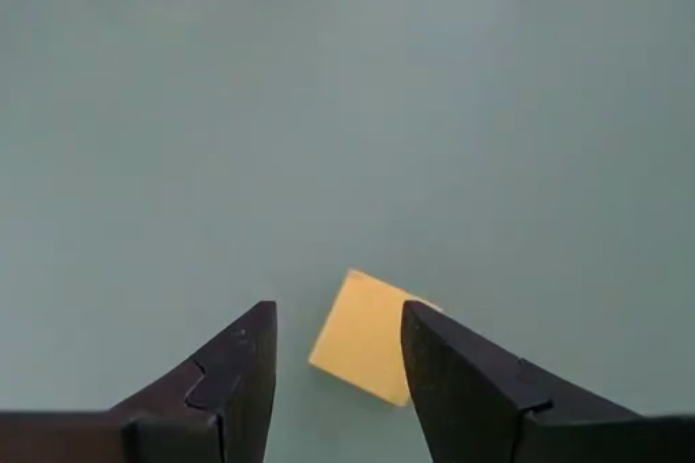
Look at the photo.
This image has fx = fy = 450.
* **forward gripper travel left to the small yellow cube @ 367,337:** 0.010 meters
